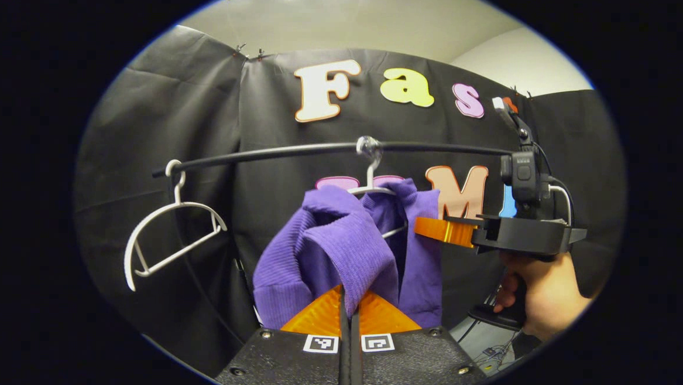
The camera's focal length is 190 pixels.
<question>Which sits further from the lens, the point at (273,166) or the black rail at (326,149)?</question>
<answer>point at (273,166)</answer>
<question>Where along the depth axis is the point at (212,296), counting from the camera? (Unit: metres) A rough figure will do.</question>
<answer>0.41</answer>
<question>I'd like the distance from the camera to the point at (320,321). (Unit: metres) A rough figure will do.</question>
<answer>0.08</answer>
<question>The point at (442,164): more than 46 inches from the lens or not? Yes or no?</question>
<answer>no</answer>
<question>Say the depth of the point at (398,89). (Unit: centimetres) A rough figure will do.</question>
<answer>63</answer>
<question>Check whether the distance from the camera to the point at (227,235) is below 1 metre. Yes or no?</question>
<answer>yes</answer>
